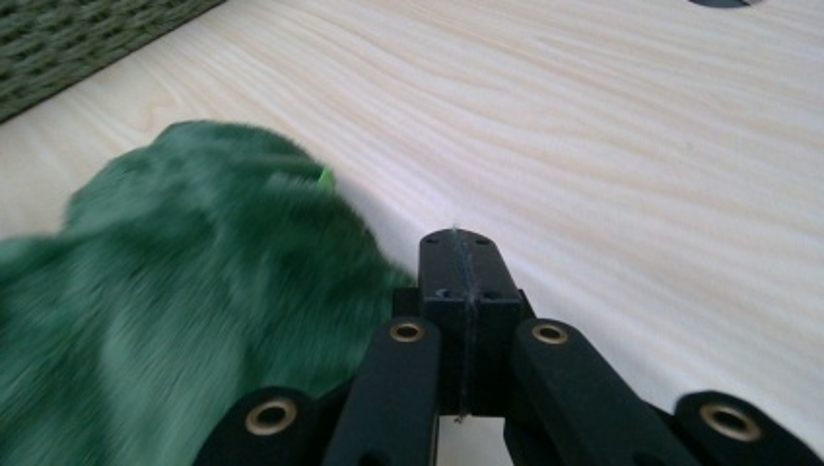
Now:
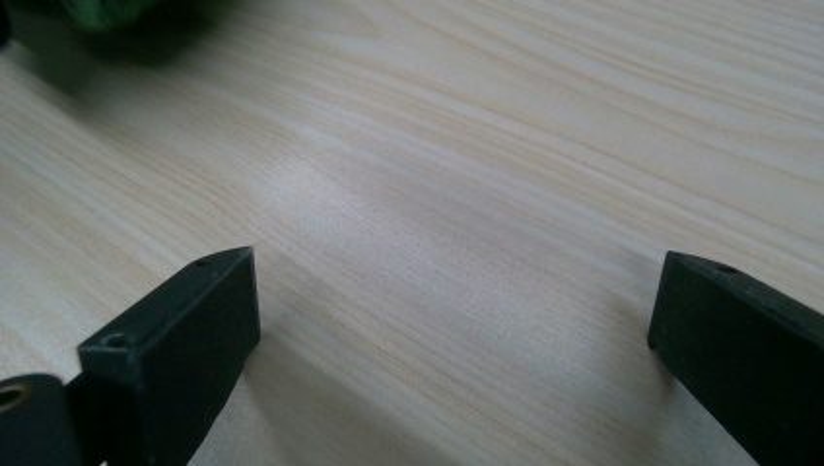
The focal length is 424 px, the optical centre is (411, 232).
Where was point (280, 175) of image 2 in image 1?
out of view
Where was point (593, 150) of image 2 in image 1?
out of view
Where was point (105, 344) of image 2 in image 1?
on the gripper
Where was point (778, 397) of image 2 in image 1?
on the gripper
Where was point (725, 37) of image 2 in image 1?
out of view
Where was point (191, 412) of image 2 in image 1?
on the gripper
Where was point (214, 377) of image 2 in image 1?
on the gripper
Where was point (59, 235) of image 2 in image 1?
out of view
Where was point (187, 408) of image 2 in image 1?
on the gripper
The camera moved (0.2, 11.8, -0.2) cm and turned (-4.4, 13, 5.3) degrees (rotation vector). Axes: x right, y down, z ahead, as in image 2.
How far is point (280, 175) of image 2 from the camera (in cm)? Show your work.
Same point in image 1: out of view, so can't triangulate
Depth ≈ 12.0 cm
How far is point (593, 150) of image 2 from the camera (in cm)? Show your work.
Same point in image 1: out of view, so can't triangulate
Depth ≈ 12.3 cm
